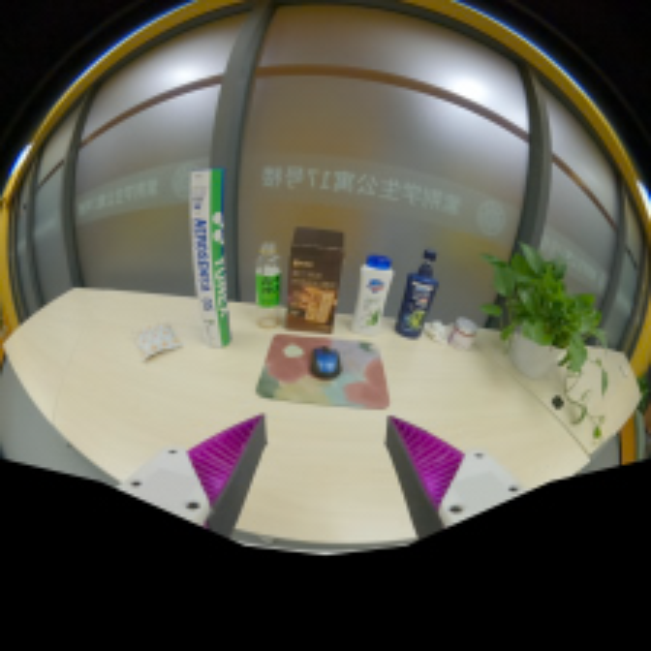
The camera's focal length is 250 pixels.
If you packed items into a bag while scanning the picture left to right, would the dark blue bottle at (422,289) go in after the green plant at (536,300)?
no

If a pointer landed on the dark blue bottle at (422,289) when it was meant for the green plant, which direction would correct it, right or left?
right

